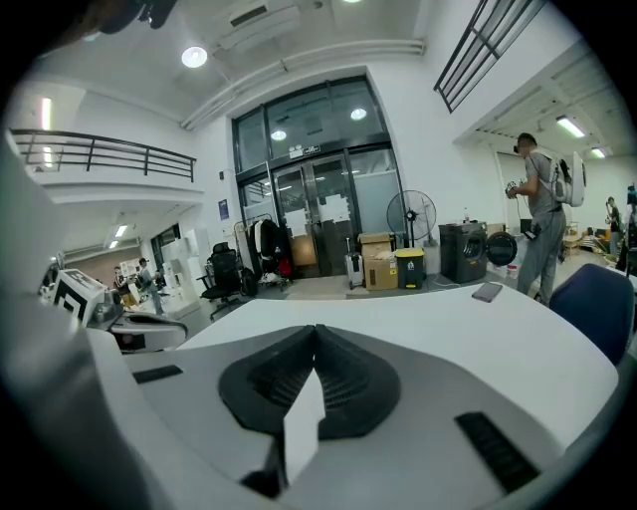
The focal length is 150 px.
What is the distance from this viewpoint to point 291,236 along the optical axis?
323.1 cm

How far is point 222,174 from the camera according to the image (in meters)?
2.970

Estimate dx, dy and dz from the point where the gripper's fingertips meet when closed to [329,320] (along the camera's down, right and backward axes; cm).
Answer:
(17.5, 4.6, -37.6)

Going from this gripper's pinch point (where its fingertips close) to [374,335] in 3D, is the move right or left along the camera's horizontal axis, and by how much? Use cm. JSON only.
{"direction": "right", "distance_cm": 16.3}

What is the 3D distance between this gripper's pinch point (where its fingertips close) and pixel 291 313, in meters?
0.502

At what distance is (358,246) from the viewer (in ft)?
9.561

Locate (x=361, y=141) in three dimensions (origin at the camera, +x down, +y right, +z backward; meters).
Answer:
(-2.161, 0.845, -2.491)

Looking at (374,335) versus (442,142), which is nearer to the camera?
(374,335)

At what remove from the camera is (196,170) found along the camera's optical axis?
3135mm

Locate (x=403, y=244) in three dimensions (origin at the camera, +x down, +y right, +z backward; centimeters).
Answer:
(-16.6, 171.3, -279.5)

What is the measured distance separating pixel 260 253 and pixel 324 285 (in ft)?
4.403

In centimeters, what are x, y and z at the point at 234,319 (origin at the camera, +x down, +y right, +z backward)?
(28.2, -35.7, -56.2)

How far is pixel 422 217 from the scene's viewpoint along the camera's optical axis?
7.411 feet

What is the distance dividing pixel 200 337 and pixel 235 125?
4.911 meters

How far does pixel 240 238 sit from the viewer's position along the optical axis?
10.558 ft

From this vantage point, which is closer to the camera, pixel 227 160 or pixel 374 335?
pixel 374 335

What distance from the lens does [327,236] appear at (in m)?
3.048

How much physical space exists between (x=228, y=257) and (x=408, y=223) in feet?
10.752

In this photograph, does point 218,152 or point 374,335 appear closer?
point 374,335

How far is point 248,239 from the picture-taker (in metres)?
3.326

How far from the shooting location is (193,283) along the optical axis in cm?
321.7

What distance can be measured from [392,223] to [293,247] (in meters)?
2.116

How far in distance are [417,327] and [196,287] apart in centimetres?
448.7

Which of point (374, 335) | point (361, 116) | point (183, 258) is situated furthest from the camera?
point (183, 258)

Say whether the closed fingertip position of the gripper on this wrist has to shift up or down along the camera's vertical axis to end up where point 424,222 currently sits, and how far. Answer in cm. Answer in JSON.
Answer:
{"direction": "up", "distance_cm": 57.3}

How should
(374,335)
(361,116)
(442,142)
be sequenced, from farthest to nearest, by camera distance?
(361,116) > (442,142) > (374,335)

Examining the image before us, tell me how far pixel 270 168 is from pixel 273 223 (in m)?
1.280
